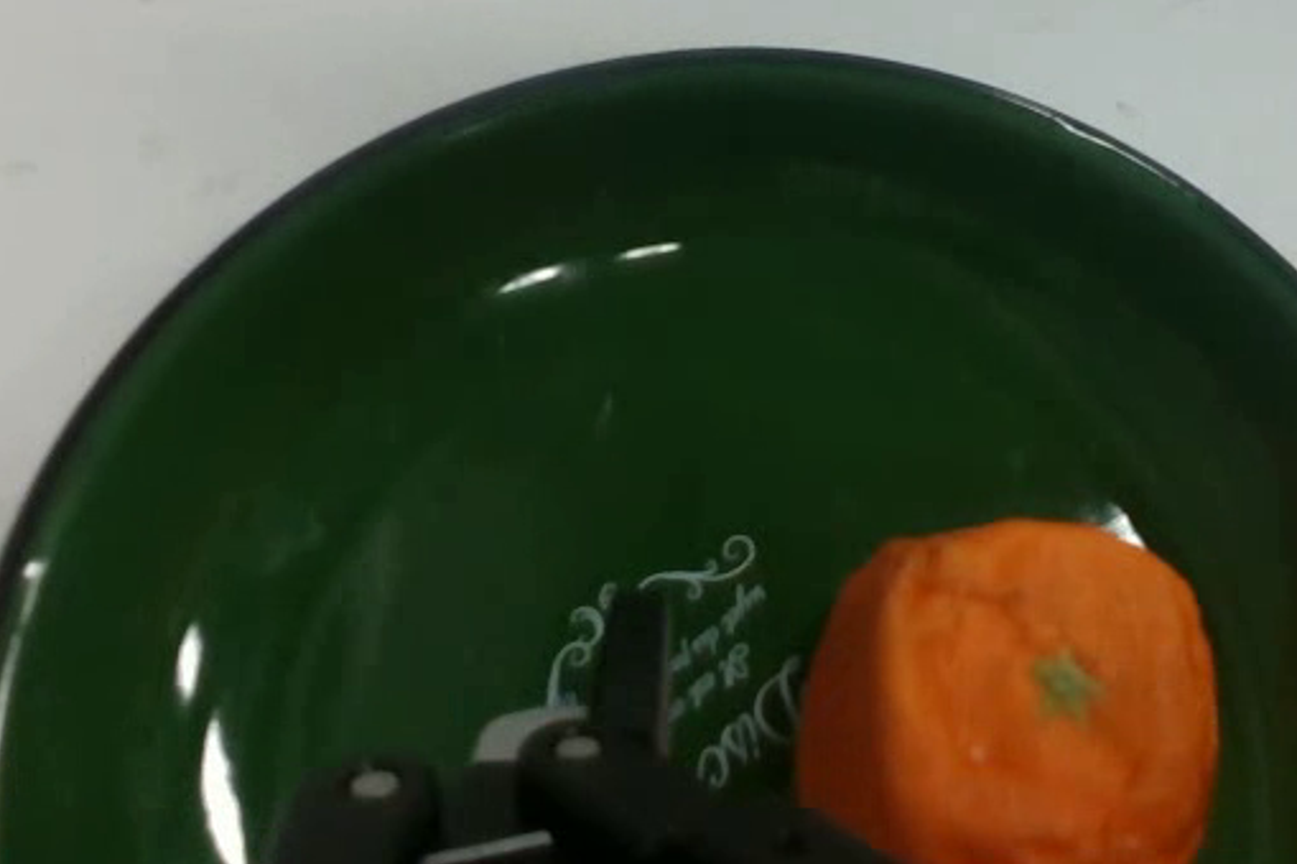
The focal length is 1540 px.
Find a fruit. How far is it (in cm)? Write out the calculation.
Location: (1017, 699)
Edges: (801, 702), (1216, 702)
Span in the image = 1216 - 801 = 415 px
Real span ~ 5.8 cm
Depth = focal length * real span / span in the image = 1540 * 5.8 / 415 = 21.5 cm
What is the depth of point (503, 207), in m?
0.25
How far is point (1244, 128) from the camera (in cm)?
29.4
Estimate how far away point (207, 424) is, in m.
0.23
